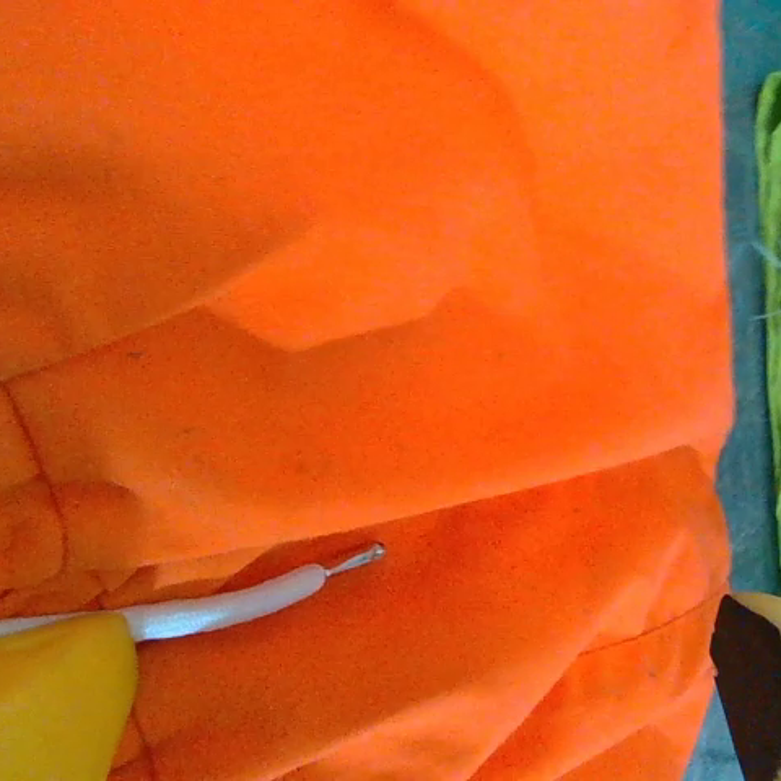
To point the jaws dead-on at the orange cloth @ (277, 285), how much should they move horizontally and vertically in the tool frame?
Shift 2.4 centimeters to the left and 4.1 centimeters up.
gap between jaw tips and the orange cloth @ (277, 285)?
It's 5.9 centimeters.
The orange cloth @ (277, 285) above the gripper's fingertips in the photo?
Yes.
